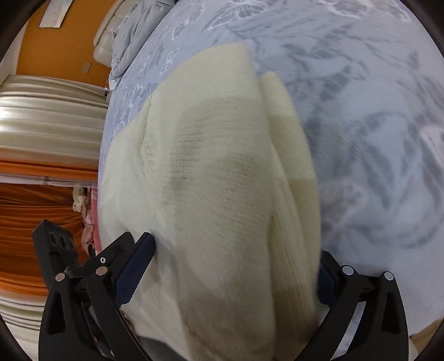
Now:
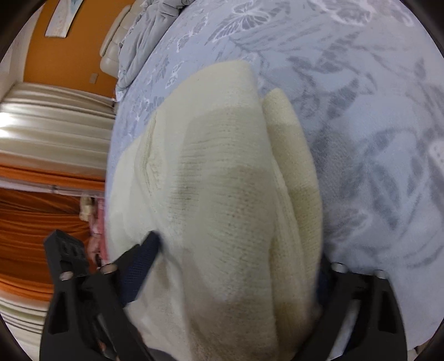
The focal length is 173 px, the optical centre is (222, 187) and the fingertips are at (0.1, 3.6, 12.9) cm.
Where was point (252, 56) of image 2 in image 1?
[248, 42]
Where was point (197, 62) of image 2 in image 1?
[193, 49]
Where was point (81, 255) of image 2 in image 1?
[70, 246]
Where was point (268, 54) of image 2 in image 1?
[264, 41]
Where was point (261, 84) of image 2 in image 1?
[256, 68]
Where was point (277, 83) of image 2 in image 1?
[271, 68]
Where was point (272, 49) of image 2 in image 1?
[267, 36]
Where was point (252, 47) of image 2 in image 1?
[247, 34]
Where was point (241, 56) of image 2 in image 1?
[237, 42]
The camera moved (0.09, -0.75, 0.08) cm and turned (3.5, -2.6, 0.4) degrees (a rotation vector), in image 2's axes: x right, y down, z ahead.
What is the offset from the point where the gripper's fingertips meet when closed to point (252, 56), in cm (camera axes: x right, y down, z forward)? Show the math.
Same point in image 1: (248, 42)
Lens distortion: too large to triangulate
Depth by eye ≈ 13.3 cm
Right of the camera ≈ 3.0 cm
Down from the camera ≈ -13.0 cm
From the fingertips = (right, down, depth) - fingertips = (3.0, -13.0, 13.3) - (0.1, 3.6, 12.9) = (2.9, -16.6, 0.4) cm
Between the fingers? no
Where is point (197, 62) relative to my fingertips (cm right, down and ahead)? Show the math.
Same point in image 1: (193, 49)
Lens distortion: too large to triangulate
Depth by eye ≈ 21.7 cm
Right of the camera ≈ -3.9 cm
Down from the camera ≈ -19.6 cm
From the fingertips = (right, down, depth) - fingertips = (-3.9, -19.6, 21.7) - (0.1, 3.6, 12.9) = (-4.0, -23.2, 8.8) cm
Between the fingers? no
